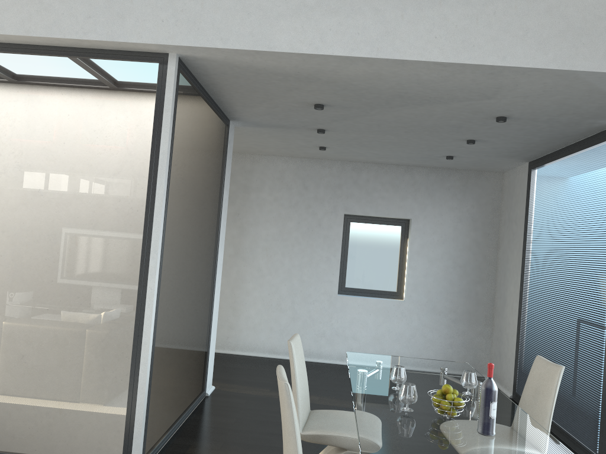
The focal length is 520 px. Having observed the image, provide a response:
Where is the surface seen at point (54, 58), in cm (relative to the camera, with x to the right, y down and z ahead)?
(-162, -110, 342)

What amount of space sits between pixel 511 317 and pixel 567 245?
1623 millimetres

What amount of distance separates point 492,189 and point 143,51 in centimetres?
505

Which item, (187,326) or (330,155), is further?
(330,155)

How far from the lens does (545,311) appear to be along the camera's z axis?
17.2ft

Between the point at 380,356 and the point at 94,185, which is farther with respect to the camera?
the point at 380,356

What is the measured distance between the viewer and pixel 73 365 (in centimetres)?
334

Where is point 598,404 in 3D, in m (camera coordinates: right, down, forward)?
(2.31, 1.39, 4.11)

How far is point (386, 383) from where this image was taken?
3.22 m

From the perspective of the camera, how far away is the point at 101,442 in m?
3.32

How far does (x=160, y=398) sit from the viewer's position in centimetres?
364

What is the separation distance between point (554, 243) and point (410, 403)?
3.27 m

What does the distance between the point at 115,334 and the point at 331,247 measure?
402 centimetres

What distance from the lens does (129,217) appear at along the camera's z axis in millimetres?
3358

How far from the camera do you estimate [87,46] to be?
339cm

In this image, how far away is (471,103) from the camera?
12.9ft

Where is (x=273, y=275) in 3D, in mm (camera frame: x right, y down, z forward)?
(-393, 656, 7049)

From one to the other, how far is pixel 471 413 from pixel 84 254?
2.50 meters

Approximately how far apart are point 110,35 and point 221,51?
68 centimetres

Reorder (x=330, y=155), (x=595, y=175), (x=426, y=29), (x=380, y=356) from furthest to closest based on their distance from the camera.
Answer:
(x=330, y=155)
(x=595, y=175)
(x=380, y=356)
(x=426, y=29)

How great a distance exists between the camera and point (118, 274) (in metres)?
3.35

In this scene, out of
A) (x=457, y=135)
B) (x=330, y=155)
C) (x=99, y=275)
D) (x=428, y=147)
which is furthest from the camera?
(x=330, y=155)

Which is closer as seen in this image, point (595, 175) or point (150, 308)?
point (150, 308)
